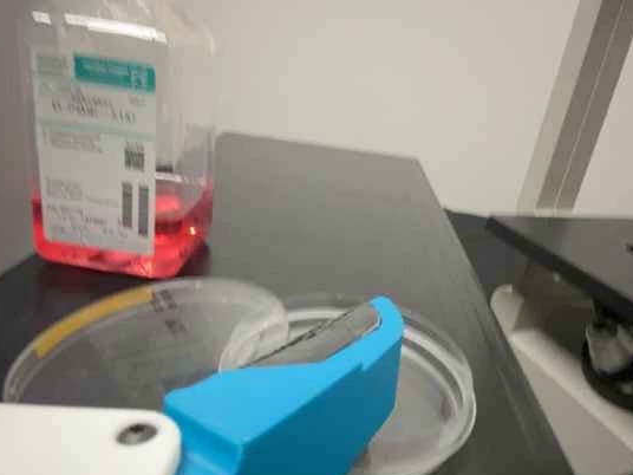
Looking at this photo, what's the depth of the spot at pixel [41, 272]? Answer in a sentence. Measured from the camera, the spot at pixel [41, 272] is 260 mm away.
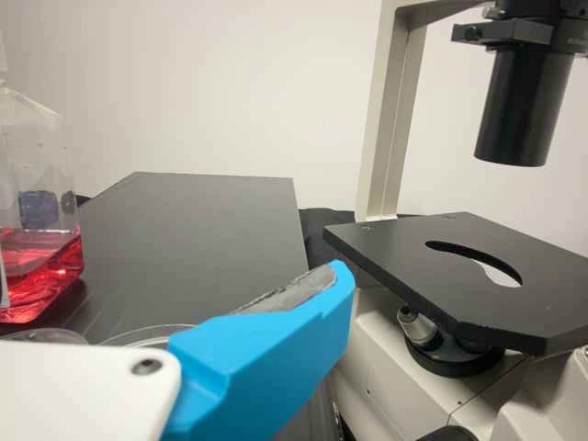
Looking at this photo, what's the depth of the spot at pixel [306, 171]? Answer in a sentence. Measured from the camera, the spot at pixel [306, 171] is 1052 mm away.
